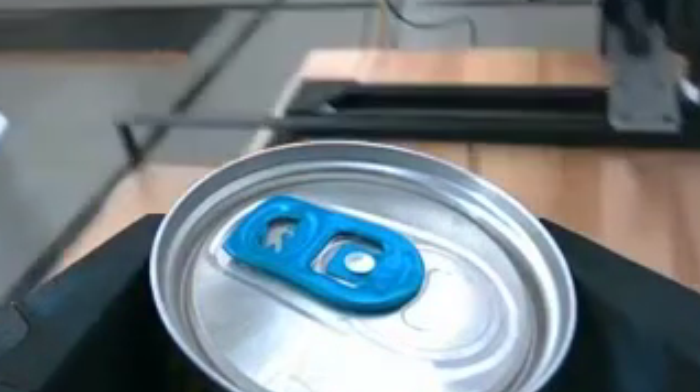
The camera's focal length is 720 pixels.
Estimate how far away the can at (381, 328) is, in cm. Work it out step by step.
Physical span ≈ 4.6 cm
Edge pixels: (166, 328), (573, 328)
Span in the image = 573 - 166 = 407 px
Depth = focal length · physical span / span in the image = 720 · 4.6 / 407 = 8.1 cm
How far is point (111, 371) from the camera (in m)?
0.07
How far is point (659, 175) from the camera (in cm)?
55.7
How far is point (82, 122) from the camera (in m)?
2.60
